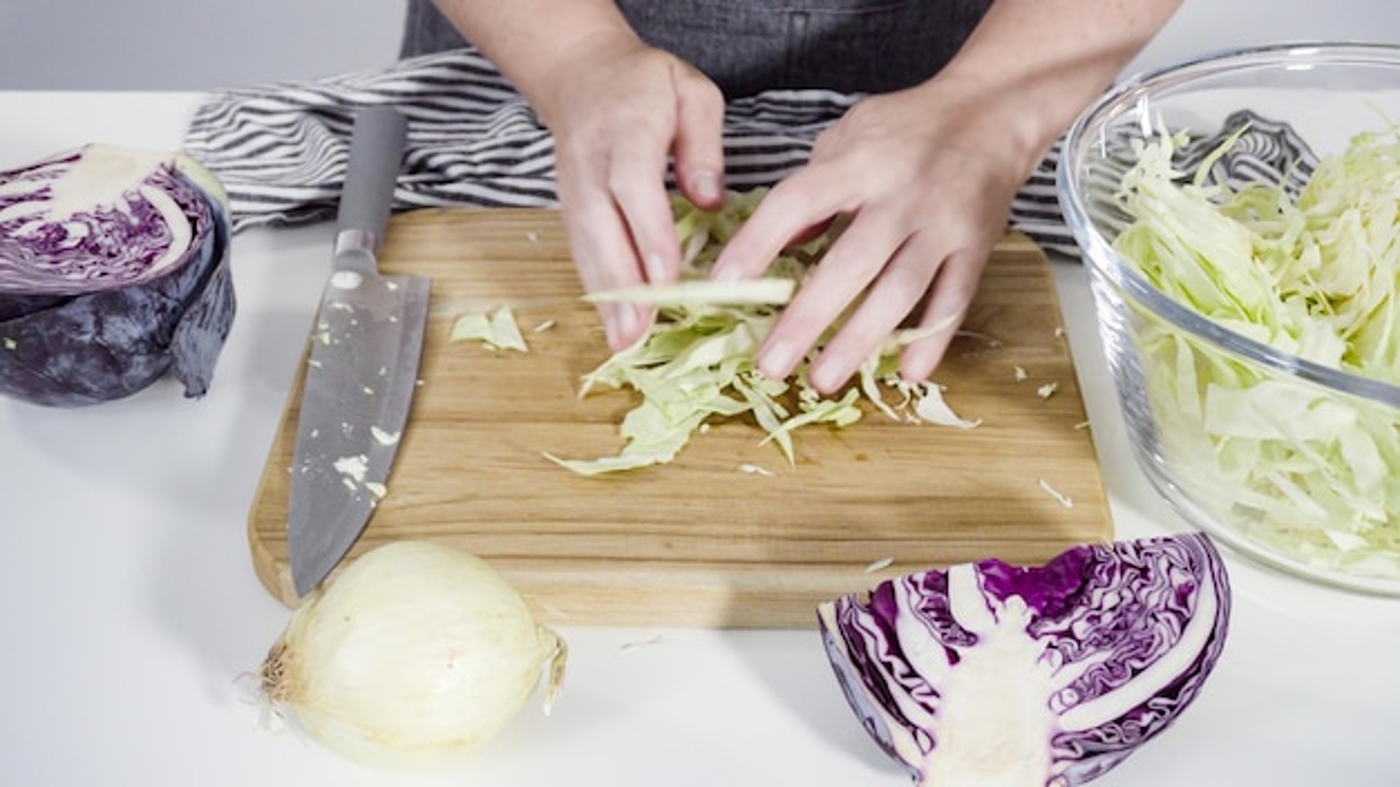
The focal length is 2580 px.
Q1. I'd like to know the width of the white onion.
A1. Around 8.8 cm across.

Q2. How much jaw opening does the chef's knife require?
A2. It measures about 5.1 cm.

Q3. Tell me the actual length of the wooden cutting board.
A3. I'd put the wooden cutting board at 37.2 cm.

